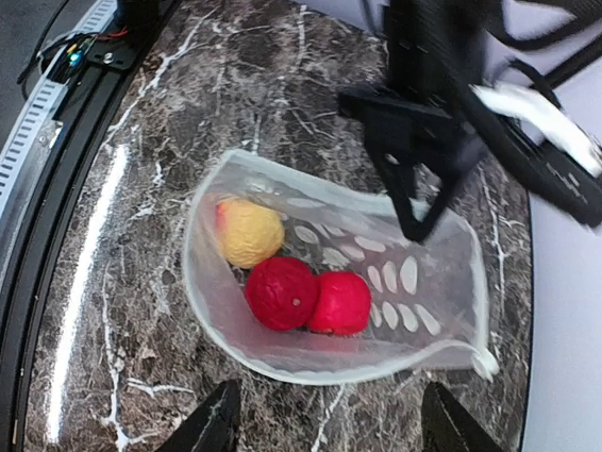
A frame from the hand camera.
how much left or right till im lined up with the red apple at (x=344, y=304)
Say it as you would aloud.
Eleven millimetres right.

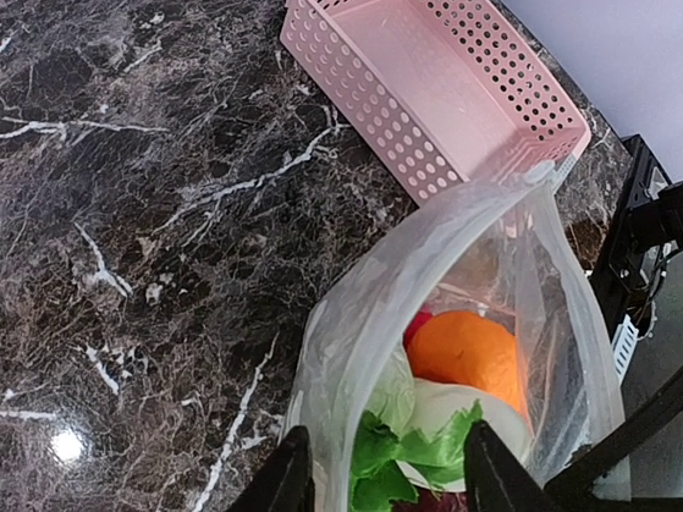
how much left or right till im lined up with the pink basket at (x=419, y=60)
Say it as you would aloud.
Thirty-nine millimetres right.

